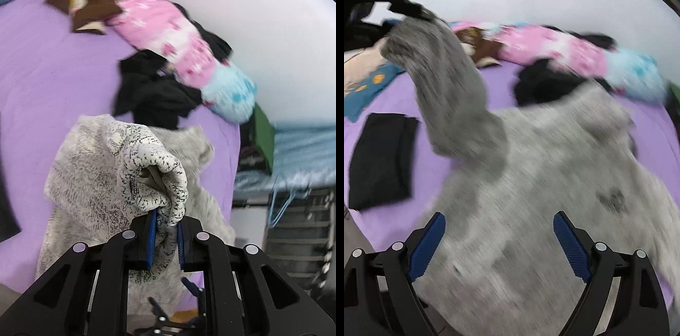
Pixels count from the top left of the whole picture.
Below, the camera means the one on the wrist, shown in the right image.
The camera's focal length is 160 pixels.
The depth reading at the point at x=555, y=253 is 28.1 centimeters.
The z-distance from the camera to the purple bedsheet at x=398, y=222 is 32.3 centimeters.
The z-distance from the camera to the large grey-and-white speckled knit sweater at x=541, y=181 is 34.3 centimeters.
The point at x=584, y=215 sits 30.0 centimeters from the camera.
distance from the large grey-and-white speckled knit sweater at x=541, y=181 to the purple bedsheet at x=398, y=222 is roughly 37.9 centimeters
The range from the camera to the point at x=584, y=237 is 8.1 centimeters.
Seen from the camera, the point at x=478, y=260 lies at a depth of 27.4 centimeters.
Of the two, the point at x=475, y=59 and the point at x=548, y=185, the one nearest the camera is the point at x=548, y=185.
